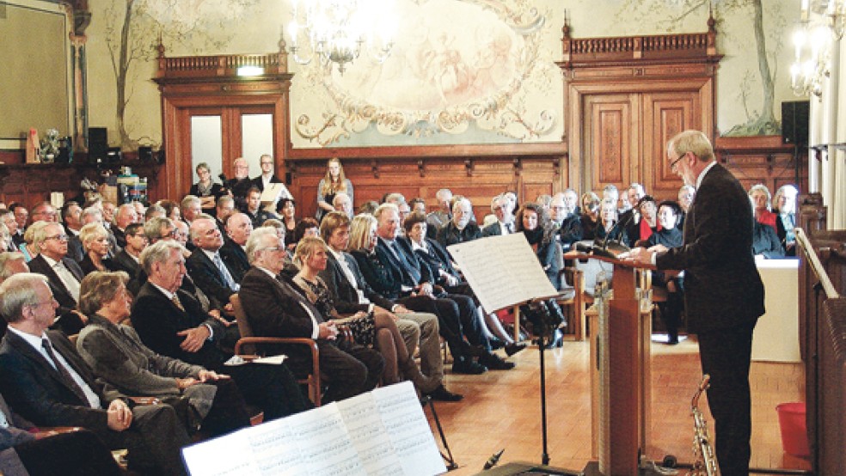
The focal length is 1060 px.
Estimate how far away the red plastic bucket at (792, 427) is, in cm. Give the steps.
Edges: (790, 402), (795, 457)
Actual size ≈ 27.0 cm
Apparent size = √((795 - 790)² + (457 - 402)²) = 55 px
Distance = focal length × actual size / apparent size = 1060 × 27.0 / 55 = 520.4 cm
